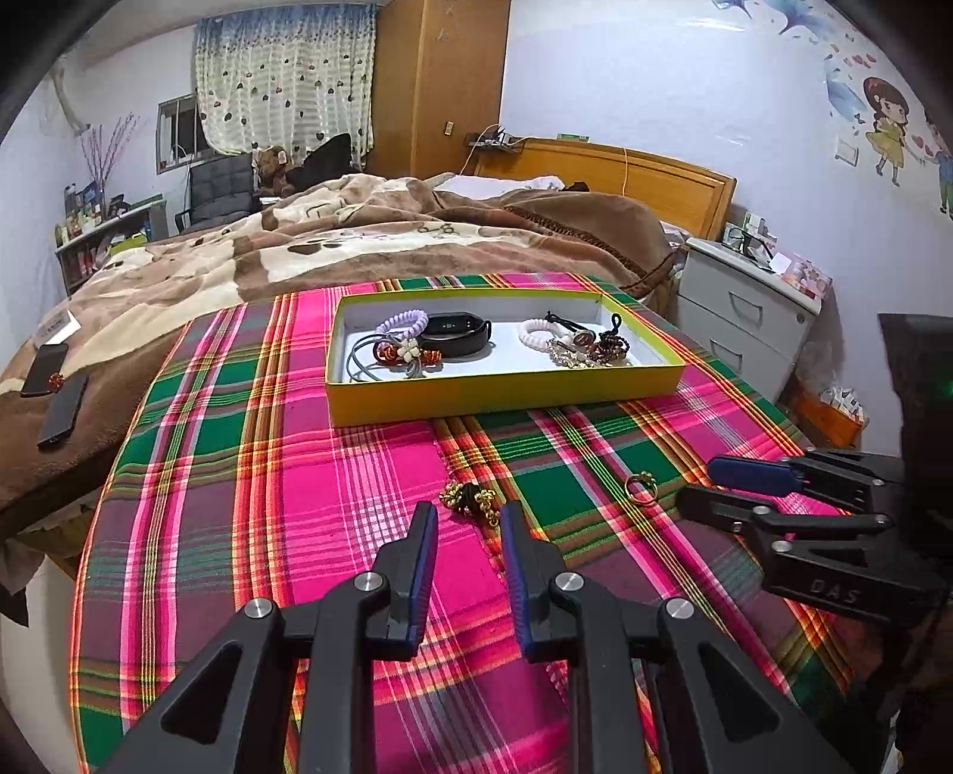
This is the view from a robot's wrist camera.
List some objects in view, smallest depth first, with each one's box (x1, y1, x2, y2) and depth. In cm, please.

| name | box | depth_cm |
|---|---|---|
| gold beaded hair tie | [439, 482, 499, 529] | 18.1 |
| gold ring | [625, 471, 659, 505] | 21.0 |
| yellow box | [325, 288, 685, 427] | 23.3 |
| purple spiral hair tie | [375, 310, 429, 339] | 31.3 |
| black smart band | [418, 313, 492, 358] | 32.7 |
| white beaded bracelet | [518, 319, 572, 353] | 34.7 |
| white nightstand | [672, 238, 821, 402] | 69.6 |
| black office chair | [175, 154, 261, 234] | 157.2 |
| brown teddy bear | [255, 146, 296, 198] | 164.6 |

